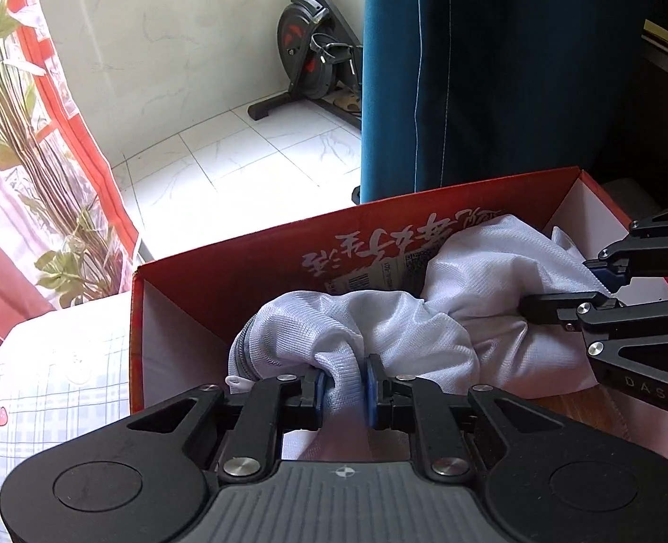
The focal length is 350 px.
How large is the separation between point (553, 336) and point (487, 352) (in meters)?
0.040

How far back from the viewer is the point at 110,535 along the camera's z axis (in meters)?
0.036

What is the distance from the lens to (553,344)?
15.7 centimetres

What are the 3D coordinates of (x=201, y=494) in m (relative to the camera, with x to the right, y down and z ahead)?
(-0.024, 0.039, 0.050)

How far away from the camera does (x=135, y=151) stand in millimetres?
1536

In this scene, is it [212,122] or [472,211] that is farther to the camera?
[212,122]

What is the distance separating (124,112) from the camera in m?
1.376

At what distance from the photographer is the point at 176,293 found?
0.619 ft

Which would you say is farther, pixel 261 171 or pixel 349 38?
pixel 261 171

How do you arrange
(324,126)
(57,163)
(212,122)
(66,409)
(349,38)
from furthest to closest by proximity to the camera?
1. (212,122)
2. (324,126)
3. (349,38)
4. (57,163)
5. (66,409)

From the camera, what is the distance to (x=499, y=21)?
0.723 ft

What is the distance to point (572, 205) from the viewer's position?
21.8 centimetres

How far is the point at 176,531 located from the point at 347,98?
1661mm

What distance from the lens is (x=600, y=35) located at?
0.661ft

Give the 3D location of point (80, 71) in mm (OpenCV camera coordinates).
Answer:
(-1158, -907, 1102)

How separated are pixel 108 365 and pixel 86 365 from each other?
31mm

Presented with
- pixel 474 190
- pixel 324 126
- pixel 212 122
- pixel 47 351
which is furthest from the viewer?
pixel 212 122

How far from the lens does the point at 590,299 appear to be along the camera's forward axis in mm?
132

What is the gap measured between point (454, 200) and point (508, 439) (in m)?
0.162

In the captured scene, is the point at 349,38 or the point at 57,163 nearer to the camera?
the point at 57,163

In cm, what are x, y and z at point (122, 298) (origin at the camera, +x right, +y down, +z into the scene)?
(-23.0, 2.8, 33.6)

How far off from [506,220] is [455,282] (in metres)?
0.055
